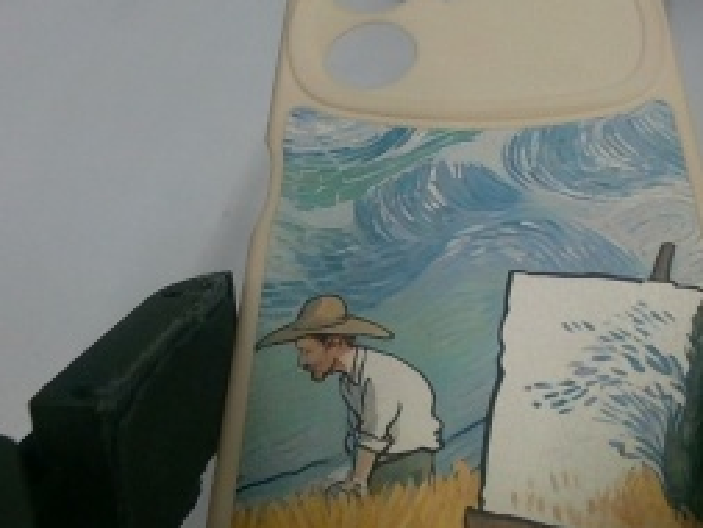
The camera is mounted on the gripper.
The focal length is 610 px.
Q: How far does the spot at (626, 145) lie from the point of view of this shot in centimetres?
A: 9.3 cm
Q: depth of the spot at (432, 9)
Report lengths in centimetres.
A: 11.6 cm
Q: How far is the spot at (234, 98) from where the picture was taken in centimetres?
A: 27.6 cm
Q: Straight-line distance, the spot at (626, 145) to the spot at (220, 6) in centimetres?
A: 26.4 cm
